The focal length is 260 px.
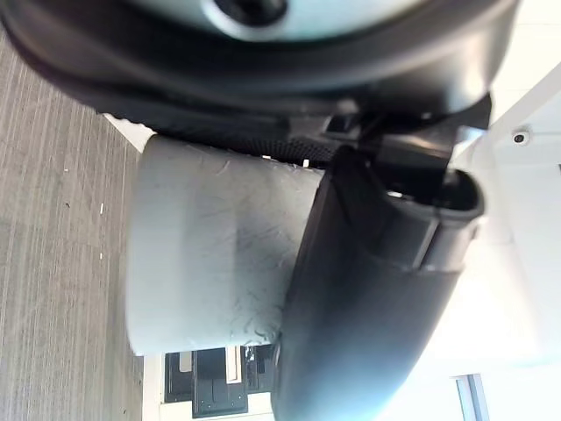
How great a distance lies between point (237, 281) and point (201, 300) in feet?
0.043

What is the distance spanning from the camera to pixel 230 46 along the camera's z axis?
0.148 ft

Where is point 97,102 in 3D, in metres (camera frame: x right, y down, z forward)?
(-0.042, -0.025, 0.058)

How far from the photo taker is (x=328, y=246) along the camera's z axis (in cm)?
5.7

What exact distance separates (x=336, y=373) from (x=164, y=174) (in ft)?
0.244

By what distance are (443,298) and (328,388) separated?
0.036 meters

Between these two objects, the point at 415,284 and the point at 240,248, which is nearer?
the point at 415,284

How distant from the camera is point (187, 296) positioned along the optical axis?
82mm

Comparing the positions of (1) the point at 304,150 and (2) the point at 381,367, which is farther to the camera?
(1) the point at 304,150

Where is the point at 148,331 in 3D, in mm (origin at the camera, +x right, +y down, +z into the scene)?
(-54, 42, 100)

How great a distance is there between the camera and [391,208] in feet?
0.154

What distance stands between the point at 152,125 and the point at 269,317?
64 millimetres

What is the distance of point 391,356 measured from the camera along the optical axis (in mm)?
61

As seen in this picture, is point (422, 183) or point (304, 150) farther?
point (304, 150)

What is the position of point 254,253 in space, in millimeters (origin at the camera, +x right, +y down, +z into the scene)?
(-12, 10, 81)

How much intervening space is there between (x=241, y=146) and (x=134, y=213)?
0.043 metres

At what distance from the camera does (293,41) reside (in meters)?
0.044

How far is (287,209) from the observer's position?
8.8 cm

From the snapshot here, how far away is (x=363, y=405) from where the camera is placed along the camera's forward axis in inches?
2.64

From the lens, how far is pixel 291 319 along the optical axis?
7.1 centimetres
